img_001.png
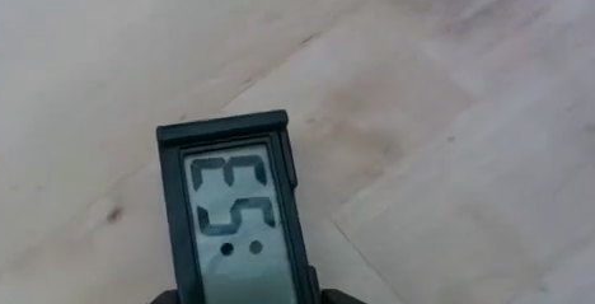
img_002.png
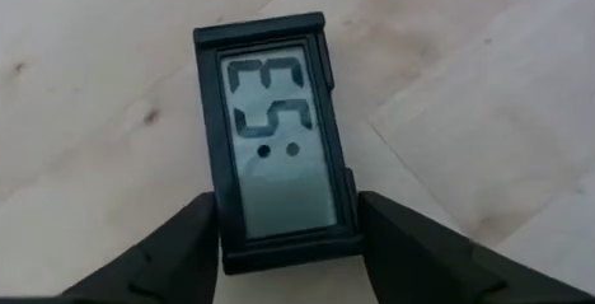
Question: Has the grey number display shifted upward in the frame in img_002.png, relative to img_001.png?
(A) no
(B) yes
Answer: B

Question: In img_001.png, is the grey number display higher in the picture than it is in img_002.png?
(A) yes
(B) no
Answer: B

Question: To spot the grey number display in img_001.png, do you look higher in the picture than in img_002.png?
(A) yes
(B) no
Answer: B

